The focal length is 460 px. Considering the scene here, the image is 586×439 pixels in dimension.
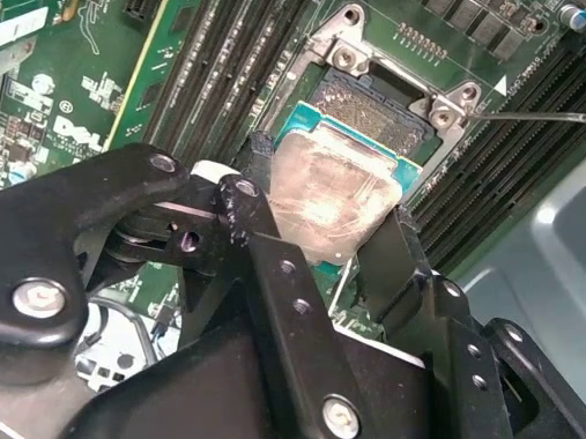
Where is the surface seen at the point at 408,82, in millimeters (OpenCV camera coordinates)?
(44, -52, 173)

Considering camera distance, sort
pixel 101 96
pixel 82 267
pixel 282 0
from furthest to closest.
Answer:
pixel 101 96 → pixel 282 0 → pixel 82 267

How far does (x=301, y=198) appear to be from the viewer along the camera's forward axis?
0.144m

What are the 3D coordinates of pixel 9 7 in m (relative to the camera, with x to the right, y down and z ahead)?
(-0.075, -0.056, 0.120)

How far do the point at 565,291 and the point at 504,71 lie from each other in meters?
0.090

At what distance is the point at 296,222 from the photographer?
0.147 metres

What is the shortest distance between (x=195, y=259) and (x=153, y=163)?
24mm

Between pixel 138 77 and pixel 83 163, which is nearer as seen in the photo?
pixel 83 163

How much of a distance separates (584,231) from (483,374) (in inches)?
5.18

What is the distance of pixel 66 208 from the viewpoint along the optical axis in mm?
77

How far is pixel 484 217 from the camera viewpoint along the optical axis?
21.2 centimetres

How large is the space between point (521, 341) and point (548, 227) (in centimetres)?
11.3

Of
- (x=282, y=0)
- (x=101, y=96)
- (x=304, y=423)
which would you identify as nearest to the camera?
(x=304, y=423)

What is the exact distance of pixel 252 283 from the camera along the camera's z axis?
3.22 inches

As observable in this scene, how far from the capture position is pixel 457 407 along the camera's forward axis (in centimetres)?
7.7

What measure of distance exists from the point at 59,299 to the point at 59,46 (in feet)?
0.488

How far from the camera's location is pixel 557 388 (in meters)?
0.099

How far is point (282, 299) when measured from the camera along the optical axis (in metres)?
0.077

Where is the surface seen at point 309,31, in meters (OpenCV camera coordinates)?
(0.006, -0.069, 0.169)

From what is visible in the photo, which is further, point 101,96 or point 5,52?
point 101,96

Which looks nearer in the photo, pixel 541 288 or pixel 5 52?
pixel 5 52

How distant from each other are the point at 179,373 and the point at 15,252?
0.029m

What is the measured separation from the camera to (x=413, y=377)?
0.088m
